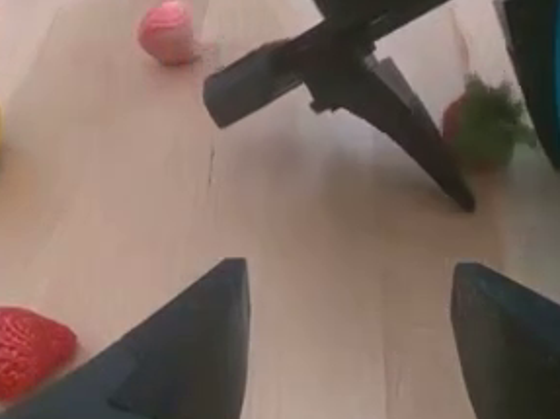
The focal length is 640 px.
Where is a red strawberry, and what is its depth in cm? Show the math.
Position in the image: (484, 115)
Edge pixels: (465, 92), (507, 160)
Span in pixels = sqrt((507 - 465)^2 + (160 - 92)^2) = 80 px
Actual span ≈ 3.6 cm
Distance from the camera = focal length * actual span / span in pixels = 640 * 3.6 / 80 = 28.8 cm
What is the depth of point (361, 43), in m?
0.242
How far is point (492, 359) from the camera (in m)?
0.090
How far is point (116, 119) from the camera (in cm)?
32.1
